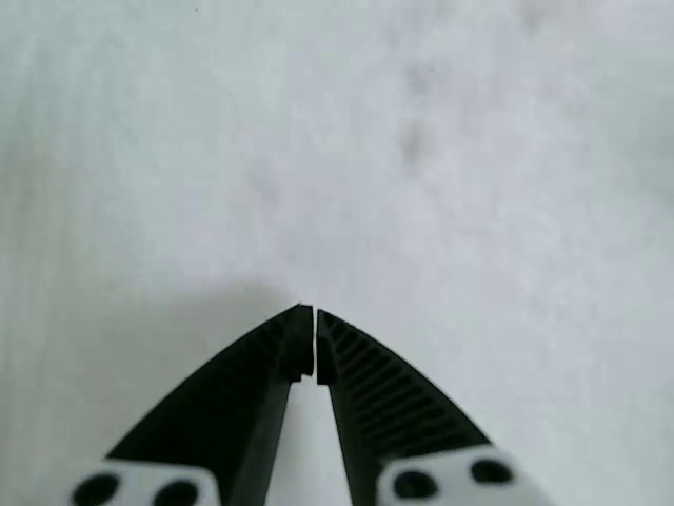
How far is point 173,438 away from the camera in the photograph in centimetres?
8.1

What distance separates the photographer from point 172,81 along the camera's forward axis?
0.152 m

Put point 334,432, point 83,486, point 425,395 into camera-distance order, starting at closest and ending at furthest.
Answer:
point 83,486 < point 425,395 < point 334,432

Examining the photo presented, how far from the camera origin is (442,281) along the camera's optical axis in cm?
14.0

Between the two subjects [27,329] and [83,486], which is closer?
[83,486]

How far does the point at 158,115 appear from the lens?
0.493ft

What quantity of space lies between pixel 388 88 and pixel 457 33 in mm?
29

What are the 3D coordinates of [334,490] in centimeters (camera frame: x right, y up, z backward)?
(-0.1, -6.6, -13.2)

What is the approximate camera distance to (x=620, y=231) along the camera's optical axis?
0.464ft

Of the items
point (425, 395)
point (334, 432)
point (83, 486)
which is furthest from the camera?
point (334, 432)

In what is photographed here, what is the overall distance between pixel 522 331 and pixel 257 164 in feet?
0.306

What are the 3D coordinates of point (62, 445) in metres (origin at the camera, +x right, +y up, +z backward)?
(-0.079, -0.055, -0.136)

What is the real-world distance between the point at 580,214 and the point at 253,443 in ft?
0.377

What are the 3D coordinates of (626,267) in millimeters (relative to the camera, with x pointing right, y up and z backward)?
(85, -4, -140)

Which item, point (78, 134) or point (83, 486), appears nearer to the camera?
point (83, 486)

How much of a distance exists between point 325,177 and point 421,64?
4.7 cm

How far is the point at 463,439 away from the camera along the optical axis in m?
0.083

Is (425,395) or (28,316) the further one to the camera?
(28,316)

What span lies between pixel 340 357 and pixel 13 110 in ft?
0.436

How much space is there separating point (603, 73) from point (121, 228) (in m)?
0.156

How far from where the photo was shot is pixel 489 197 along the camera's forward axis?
14.4cm

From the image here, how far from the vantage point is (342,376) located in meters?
0.102

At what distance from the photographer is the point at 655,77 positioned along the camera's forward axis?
0.148 meters
